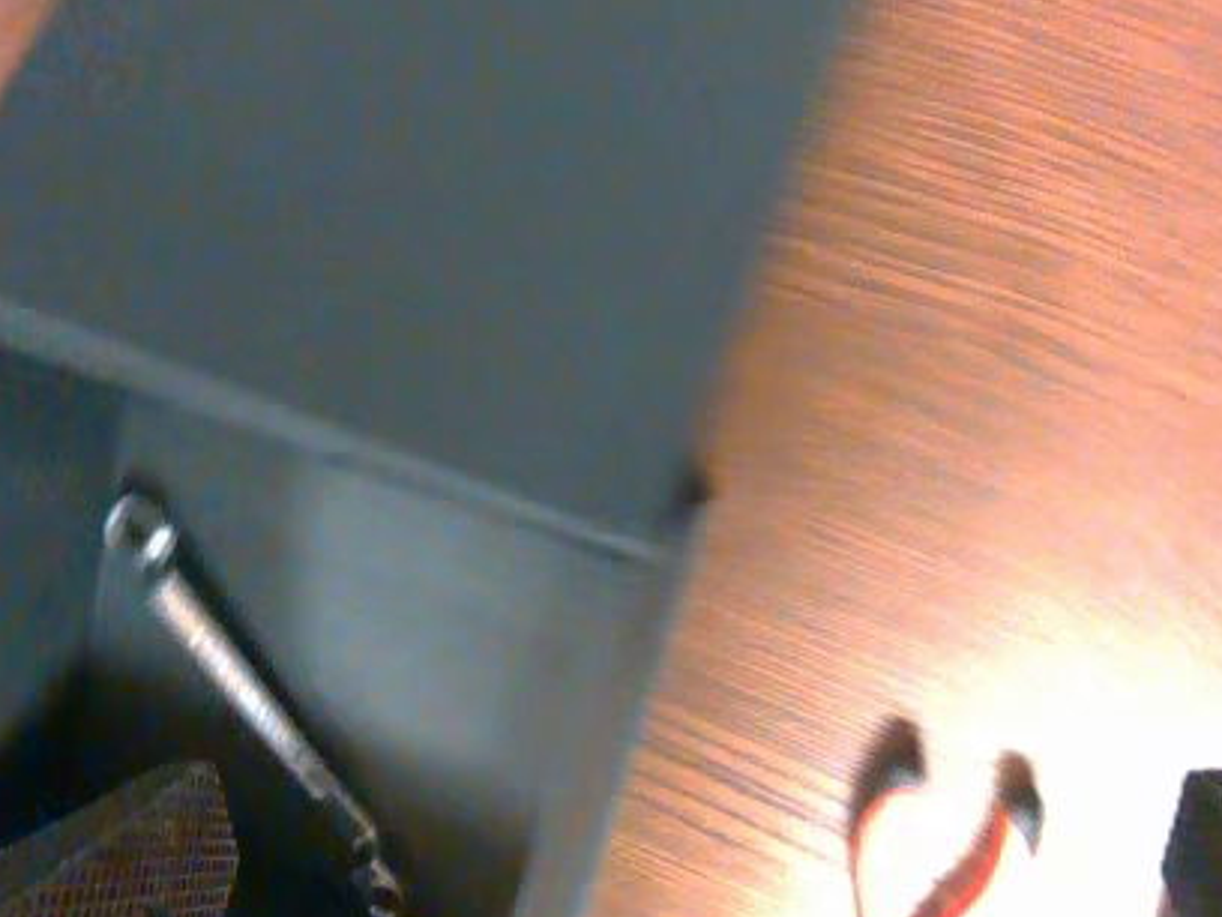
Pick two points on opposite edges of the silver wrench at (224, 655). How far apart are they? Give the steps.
Actual size ≈ 17.0 cm
Opposite edges: (117, 504), (403, 907)
Apparent size = √((403 − 117)² + (907 − 504)²) = 494 px
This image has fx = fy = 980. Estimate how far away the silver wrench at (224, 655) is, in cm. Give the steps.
Depth = focal length × actual size / apparent size = 980 × 17.0 / 494 = 33.7 cm
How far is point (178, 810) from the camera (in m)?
0.09
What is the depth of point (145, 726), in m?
0.35
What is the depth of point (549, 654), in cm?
30.9
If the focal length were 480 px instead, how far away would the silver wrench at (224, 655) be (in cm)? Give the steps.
Depth = focal length × actual size / apparent size = 480 × 17.0 / 494 = 16.5 cm
